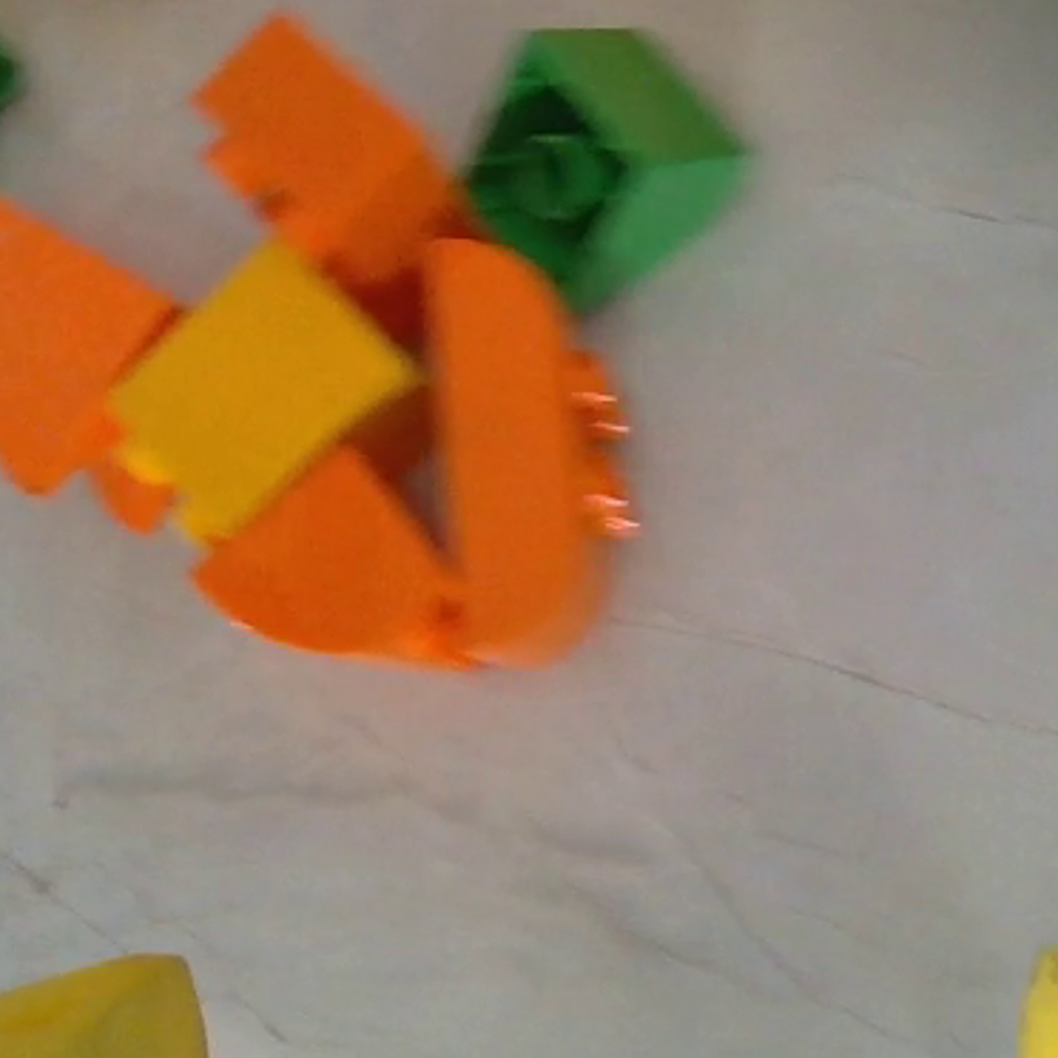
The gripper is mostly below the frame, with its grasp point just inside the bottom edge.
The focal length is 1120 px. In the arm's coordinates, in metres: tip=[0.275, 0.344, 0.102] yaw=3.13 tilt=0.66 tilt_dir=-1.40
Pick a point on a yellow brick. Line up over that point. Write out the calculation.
Yellow brick: pixel (274, 365)
Spot straight below the gripper: (685, 913)
Error right in the image ≈ -0.057 m
Error up in the image ≈ 0.082 m
Image right, in the arm's axes = (cos(yaw), sin(yaw)) = (cos(3.13), sin(3.13)) = (-1.000, 0.012)
Image up, in the arm's axes = (-sin(yaw), cos(yaw)) = (-0.012, -1.000)
Move = error right × image right + error up × image up = -0.057 × (-1.000, 0.012) + 0.082 × (-0.012, -1.000) = (0.056, -0.083) m
Goal = tip + move = (0.275, 0.344) + (0.056, -0.083) = (0.331, 0.261) m
Length of the move = √(0.056² + (-0.083)²) = 0.100 m
Lined up to begin with (within 0.02 m)? 0.100 ≥ 0.02, so no
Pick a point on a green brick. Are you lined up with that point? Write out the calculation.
Green brick: pixel (610, 160)
Spot straight below the gripper: (685, 913)
Error right in the image ≈ -0.007 m
Error up in the image ≈ 0.117 m
Image right, in the arm's axes = (cos(yaw), sin(yaw)) = (cos(3.13), sin(3.13)) = (-1.000, 0.012)
Image up, in the arm's axes = (-sin(yaw), cos(yaw)) = (-0.012, -1.000)
Move = error right × image right + error up × image up = -0.007 × (-1.000, 0.012) + 0.117 × (-0.012, -1.000) = (0.006, -0.117) m
Goal = tip + move = (0.275, 0.344) + (0.006, -0.117) = (0.281, 0.227) m
Length of the move = √(0.006² + (-0.117)²) = 0.117 m
Lined up (within 0.02 m)? 0.117 ≥ 0.02, so no
